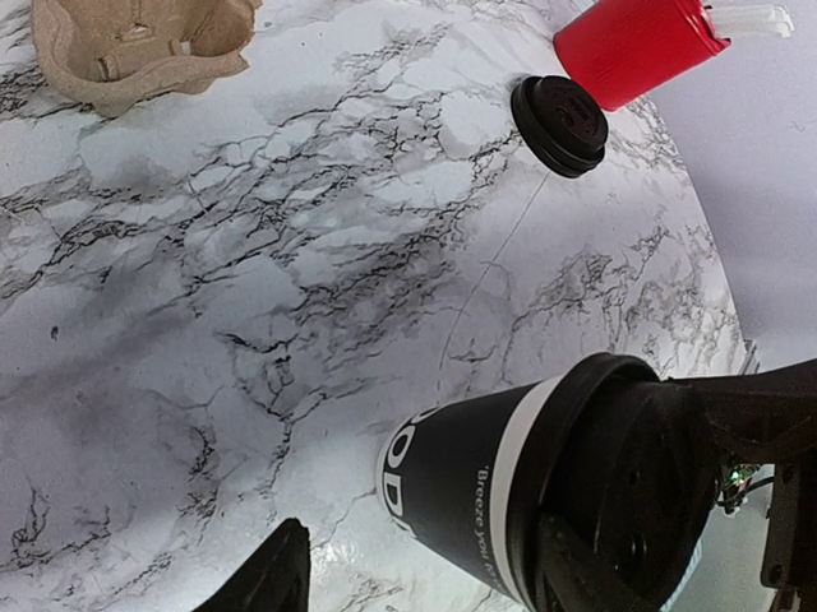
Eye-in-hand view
Turn the image upside down: which of the loose lid or the takeout coffee would now appear lower?
the loose lid
To tow the loose lid further from the centre of the photo, which side of it should the rope be tied to, right or left?
right
Suppose a lens blur is added that grows stronger with distance from the camera. Which of the loose lid or the takeout coffee would be more blurred?
the loose lid
Which wording, closer to or farther from, turns 'the loose lid is ___ the lens than the takeout coffee' into a correct statement?
farther from
Should someone behind the camera, looking the same way, grab the loose lid with their left or right hand to avoid reaching across their body?
right
